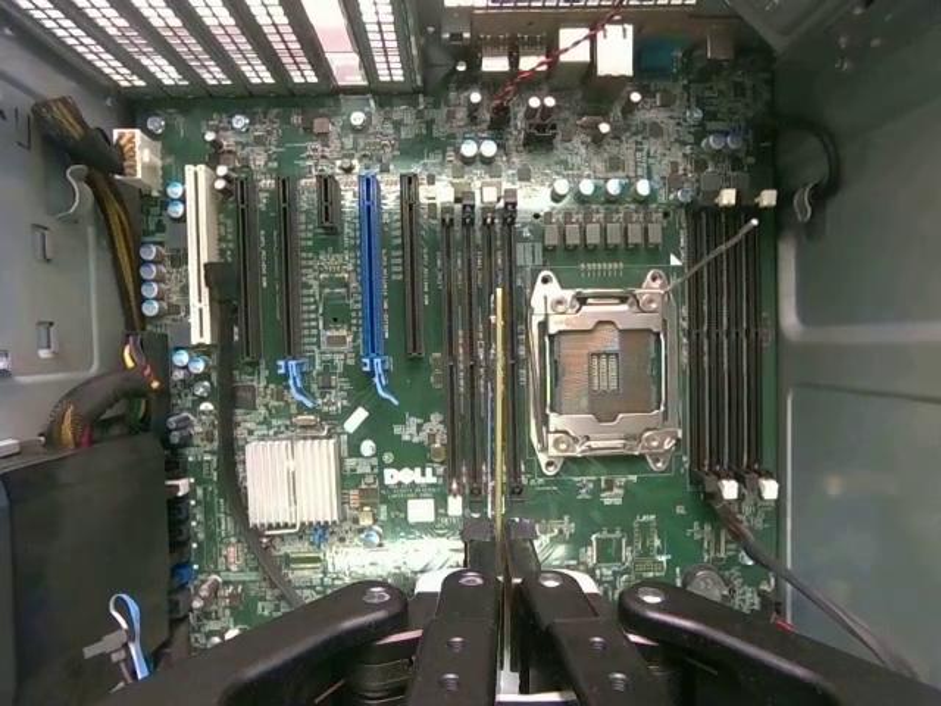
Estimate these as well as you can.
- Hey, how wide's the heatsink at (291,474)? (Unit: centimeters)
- 4.6 centimeters
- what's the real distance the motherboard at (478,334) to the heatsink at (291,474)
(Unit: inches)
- 4.6 inches
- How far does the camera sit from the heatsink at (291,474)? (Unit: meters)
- 0.289 meters
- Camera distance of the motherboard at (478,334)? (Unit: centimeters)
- 29.2 centimeters
